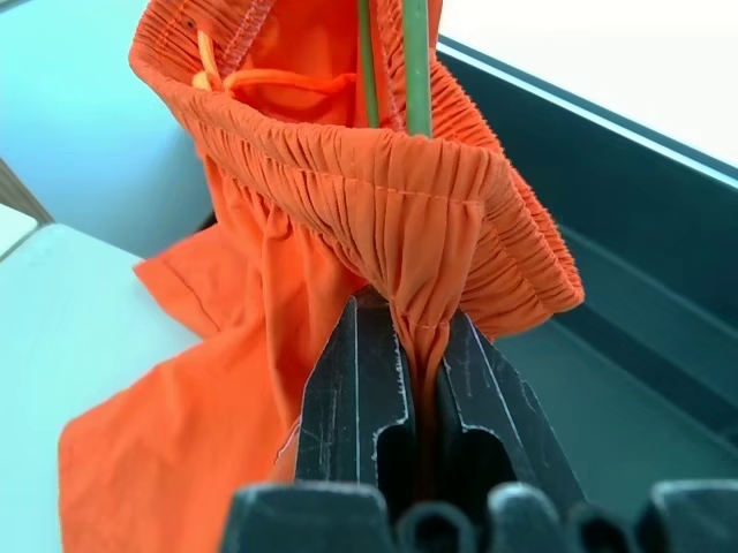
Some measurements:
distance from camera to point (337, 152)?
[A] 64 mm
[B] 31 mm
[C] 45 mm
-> A
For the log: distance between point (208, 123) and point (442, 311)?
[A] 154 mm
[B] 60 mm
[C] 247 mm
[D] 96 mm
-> B
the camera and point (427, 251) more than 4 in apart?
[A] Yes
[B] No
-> B
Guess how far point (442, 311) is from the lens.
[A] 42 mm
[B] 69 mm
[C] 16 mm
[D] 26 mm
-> B
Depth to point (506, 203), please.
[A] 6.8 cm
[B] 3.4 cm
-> A
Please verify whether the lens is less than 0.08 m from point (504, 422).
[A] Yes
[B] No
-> A
